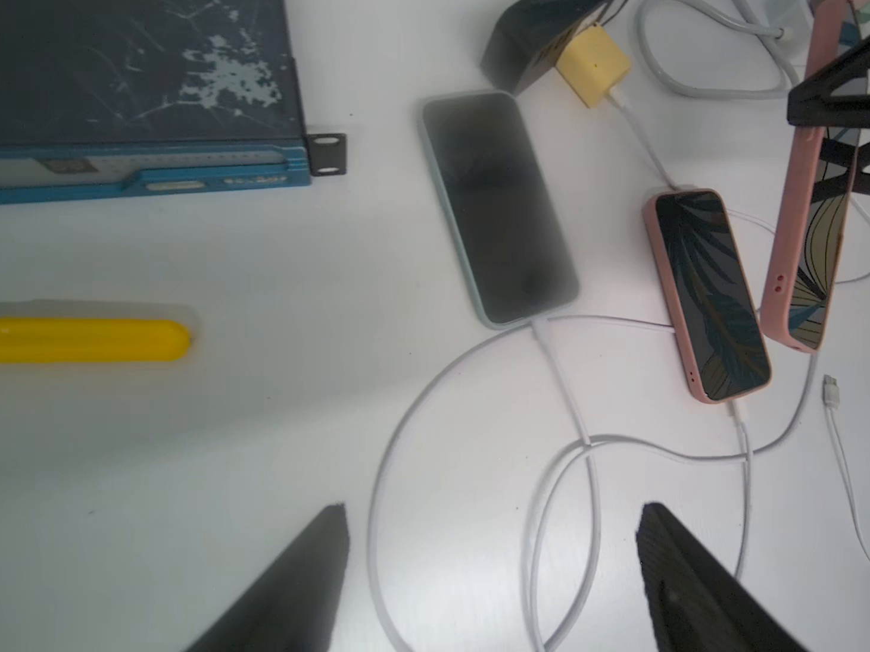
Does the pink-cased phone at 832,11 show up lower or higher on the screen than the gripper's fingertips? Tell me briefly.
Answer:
In the picture, the pink-cased phone at 832,11 appears higher than the gripper's fingertips.
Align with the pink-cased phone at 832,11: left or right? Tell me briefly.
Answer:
For alignment with the pink-cased phone at 832,11, the direction of travel is right.
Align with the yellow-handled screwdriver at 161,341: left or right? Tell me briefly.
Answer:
For alignment with the yellow-handled screwdriver at 161,341, the direction of travel is left.
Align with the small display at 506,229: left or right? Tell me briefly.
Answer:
For alignment with the small display at 506,229, the direction of travel is right.
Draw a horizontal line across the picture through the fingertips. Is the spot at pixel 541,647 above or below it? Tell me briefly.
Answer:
The spot at pixel 541,647 appears below the fingertips in the picture.
